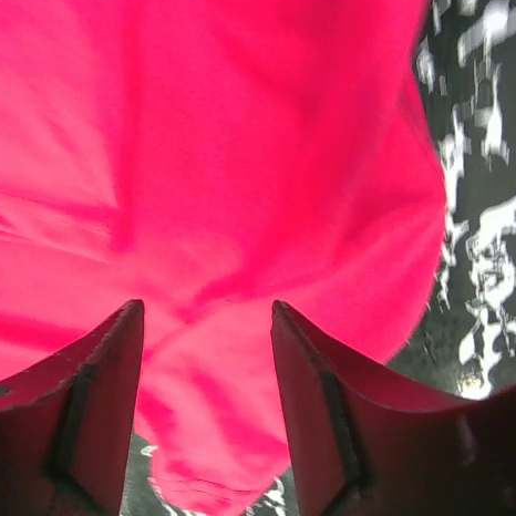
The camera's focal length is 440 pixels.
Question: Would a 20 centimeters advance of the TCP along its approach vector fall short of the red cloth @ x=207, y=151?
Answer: no

